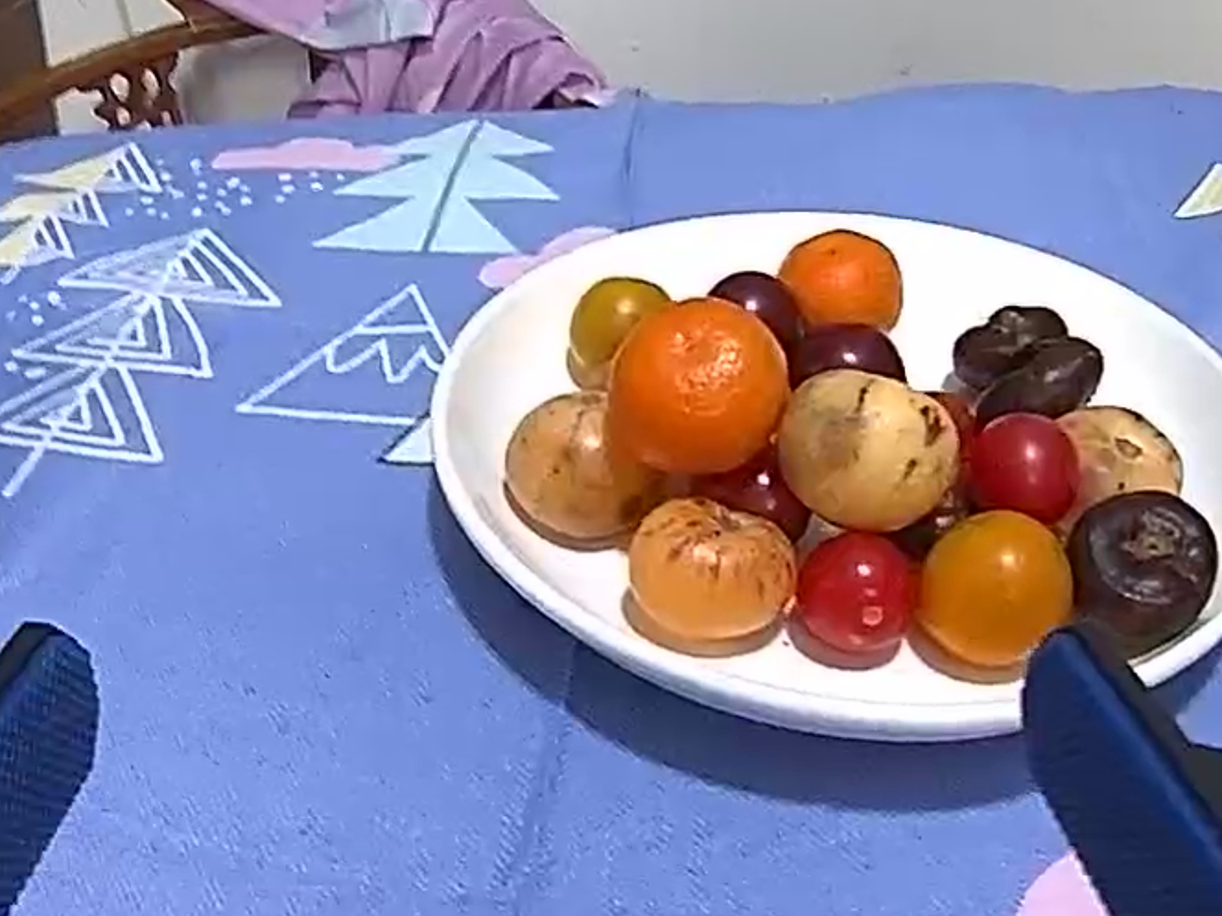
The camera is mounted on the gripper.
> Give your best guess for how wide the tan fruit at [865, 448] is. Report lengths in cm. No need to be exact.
4 cm
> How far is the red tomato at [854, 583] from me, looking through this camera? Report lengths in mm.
262 mm
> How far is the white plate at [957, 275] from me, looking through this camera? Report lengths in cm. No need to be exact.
42 cm
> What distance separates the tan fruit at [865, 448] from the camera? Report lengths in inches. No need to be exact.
10 in
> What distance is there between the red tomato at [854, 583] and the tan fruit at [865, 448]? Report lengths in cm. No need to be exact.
3 cm
